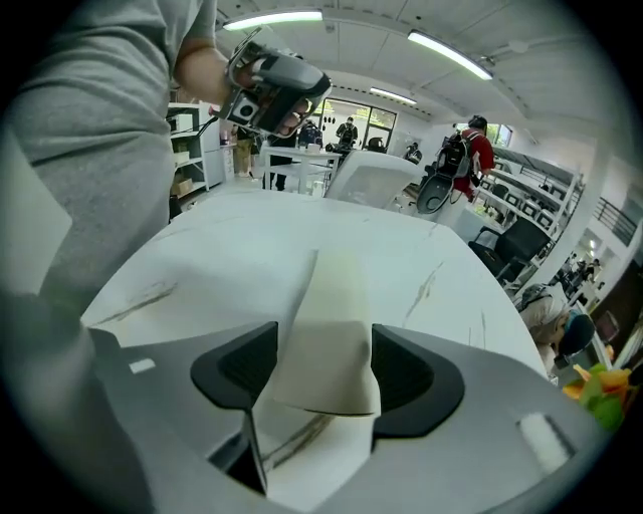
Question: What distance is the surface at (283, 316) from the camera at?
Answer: 0.142 meters.

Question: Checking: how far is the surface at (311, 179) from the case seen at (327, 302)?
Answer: 3.792 meters.

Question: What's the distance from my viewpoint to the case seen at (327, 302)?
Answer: 0.155 meters.

